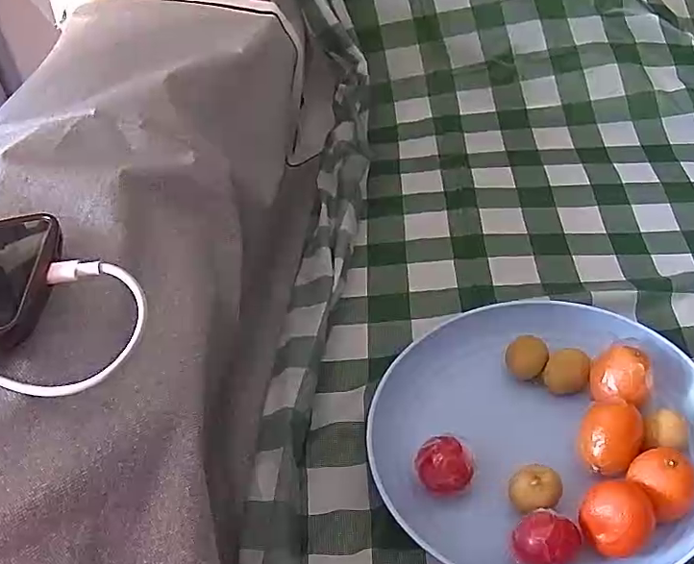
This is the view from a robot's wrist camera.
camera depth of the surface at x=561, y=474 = 35.4 cm
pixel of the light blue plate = x=440, y=387
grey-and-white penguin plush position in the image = No grey-and-white penguin plush visible
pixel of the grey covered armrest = x=75, y=464
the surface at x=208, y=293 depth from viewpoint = 36.9 cm
